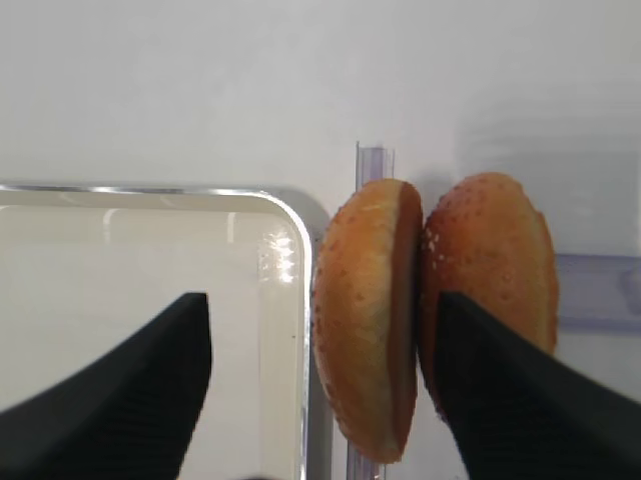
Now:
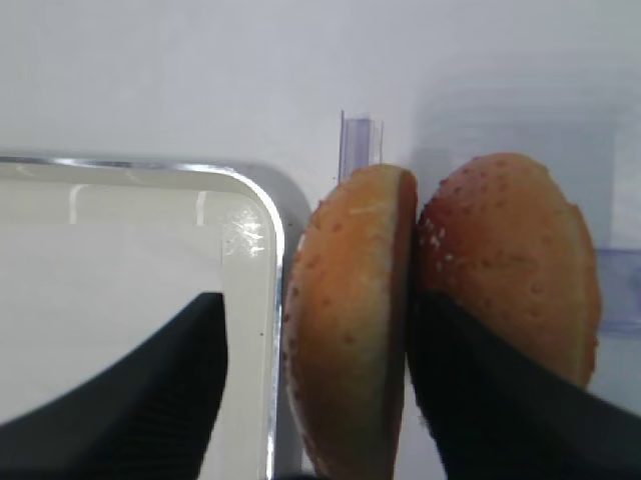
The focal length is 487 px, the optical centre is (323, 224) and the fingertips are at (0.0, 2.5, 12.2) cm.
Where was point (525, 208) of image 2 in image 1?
[498, 215]
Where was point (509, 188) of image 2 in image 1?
[487, 200]
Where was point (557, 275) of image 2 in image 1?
[522, 266]
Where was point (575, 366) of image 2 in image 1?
[540, 337]
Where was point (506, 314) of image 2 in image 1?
[484, 299]
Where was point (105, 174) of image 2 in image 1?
[142, 199]
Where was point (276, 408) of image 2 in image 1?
[308, 399]
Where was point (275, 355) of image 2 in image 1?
[306, 352]
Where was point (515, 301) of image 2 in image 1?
[490, 288]
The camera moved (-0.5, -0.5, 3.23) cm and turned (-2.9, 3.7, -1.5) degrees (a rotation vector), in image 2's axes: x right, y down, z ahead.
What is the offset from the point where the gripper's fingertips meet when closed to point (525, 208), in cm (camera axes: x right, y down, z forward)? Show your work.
Same point in image 1: (498, 215)
Lens distortion: small
With the camera's turn undone = (498, 215) rotated by (2.9, -3.7, 1.5) degrees = (464, 195)
Parallax in x = 464 - 525 = -61 px
Pixels from centre = 464 - 323 = 141 px
Depth = (focal length * move right - pixels from centre * move ahead) / parallax = (487 * (-0.5) - 141 * 3.23) / (-61) = (-243.5 - 455.43) / (-61) = -698.93 / (-61) = 11.5 cm
Right of the camera = (x - centre x) * depth / focal length = (525 - 323) * 11.5 / 487 = 4.8 cm
Down from the camera = (y - centre y) * depth / focal length = (208 - 224) * 11.5 / 487 = -0.4 cm
From the fingertips = (right, down, depth) - fingertips = (4.8, -0.4, 11.5) - (0.0, 2.5, 12.2) = (4.8, -2.9, -0.7) cm
Would the fingertips close on that exact spot? no
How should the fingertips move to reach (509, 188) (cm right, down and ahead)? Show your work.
Same point in image 1: (487, 200)
Lens distortion: small
With the camera's turn undone = (487, 200) rotated by (2.9, -3.7, 1.5) degrees = (454, 180)
Parallax in x = 454 - 509 = -55 px
Pixels from centre = 454 - 323 = 131 px
Depth = (focal length * move right - pixels from centre * move ahead) / parallax = (487 * (-0.5) - 131 * 3.23) / (-55) = (-243.5 - 423.13) / (-55) = -666.63 / (-55) = 12.1 cm
Right of the camera = (x - centre x) * depth / focal length = (509 - 323) * 12.1 / 487 = 4.6 cm
Down from the camera = (y - centre y) * depth / focal length = (188 - 224) * 12.1 / 487 = -0.9 cm
From the fingertips = (right, down, depth) - fingertips = (4.6, -0.9, 12.1) - (0.0, 2.5, 12.2) = (4.6, -3.4, -0.1) cm
Would the fingertips close on that exact spot? no
